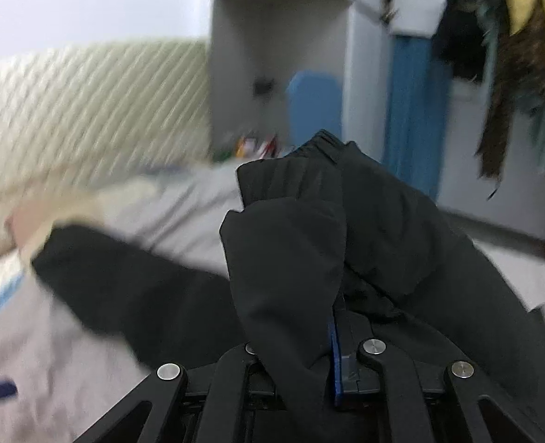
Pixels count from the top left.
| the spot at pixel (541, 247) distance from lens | 142.5 centimetres |
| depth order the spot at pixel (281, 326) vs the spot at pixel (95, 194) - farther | The spot at pixel (95, 194) |
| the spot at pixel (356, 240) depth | 11.8 centimetres |
